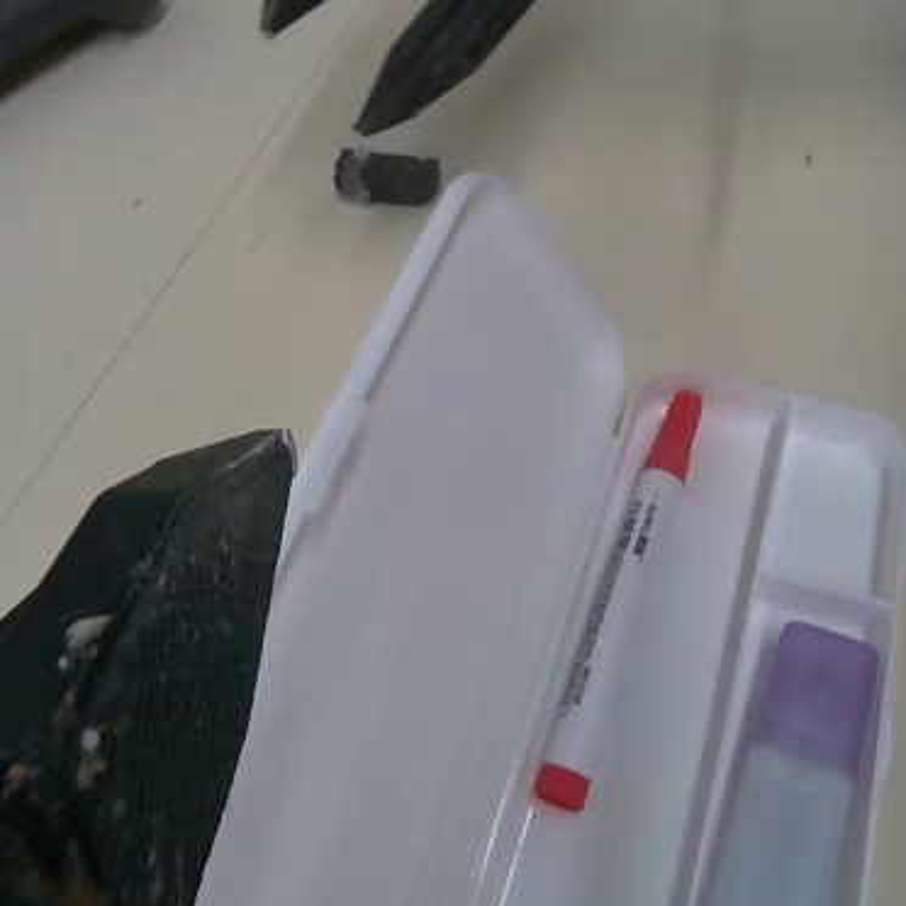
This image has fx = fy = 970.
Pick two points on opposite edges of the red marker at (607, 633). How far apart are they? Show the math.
Physical size: about 12.6 cm
Edges: (555, 805), (682, 393)
Size in the image = sqrt((682 - 555)^2 + (805 - 393)^2) = 431 px
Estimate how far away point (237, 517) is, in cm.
8.4
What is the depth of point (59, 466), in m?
0.316
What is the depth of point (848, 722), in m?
0.235
